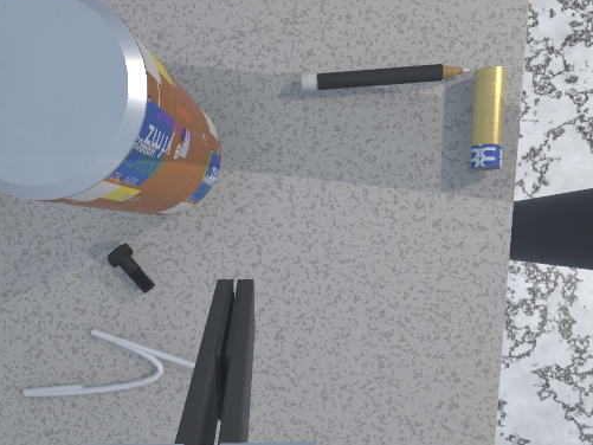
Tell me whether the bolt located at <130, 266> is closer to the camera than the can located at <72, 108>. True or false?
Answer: False.
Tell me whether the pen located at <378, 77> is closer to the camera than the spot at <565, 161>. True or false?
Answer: True.
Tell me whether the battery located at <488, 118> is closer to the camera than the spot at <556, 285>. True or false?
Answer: True.
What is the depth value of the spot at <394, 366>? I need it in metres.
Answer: About 0.255 m from the camera.
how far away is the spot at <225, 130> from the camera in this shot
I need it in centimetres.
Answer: It's roughly 26.2 cm from the lens.
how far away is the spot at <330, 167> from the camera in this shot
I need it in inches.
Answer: 10.2 in or so.
